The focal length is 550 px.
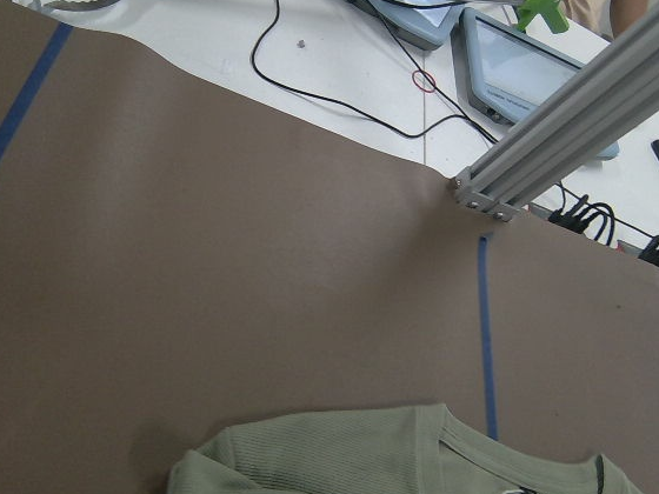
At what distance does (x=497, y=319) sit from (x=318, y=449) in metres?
0.215

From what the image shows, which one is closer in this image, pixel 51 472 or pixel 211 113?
pixel 51 472

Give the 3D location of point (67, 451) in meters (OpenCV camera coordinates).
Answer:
(-0.141, 0.110, 0.299)

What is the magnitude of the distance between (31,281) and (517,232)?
436 millimetres

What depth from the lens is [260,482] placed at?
1.100 feet

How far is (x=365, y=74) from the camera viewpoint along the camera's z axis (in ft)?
2.430

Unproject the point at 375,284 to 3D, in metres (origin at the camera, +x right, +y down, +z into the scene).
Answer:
(0.038, 0.030, 0.446)

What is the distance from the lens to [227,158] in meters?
0.438

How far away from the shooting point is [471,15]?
87.3 centimetres

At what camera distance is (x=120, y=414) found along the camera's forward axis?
0.319 m

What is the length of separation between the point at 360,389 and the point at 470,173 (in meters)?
0.241

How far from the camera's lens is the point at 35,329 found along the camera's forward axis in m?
0.320

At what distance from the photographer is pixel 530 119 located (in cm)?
45.7

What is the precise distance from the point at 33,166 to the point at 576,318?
489mm

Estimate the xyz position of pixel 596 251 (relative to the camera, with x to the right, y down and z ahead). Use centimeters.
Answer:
(29.9, 0.5, 60.7)

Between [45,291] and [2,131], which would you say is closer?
[45,291]

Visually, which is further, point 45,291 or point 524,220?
point 524,220

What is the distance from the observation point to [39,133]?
0.377 metres

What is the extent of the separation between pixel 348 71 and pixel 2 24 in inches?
16.75

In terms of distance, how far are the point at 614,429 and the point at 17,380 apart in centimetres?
47.6

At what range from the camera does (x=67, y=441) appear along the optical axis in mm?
301

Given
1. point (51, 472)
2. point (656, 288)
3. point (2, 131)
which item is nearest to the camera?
point (51, 472)

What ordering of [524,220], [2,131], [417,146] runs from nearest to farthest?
[2,131] < [524,220] < [417,146]
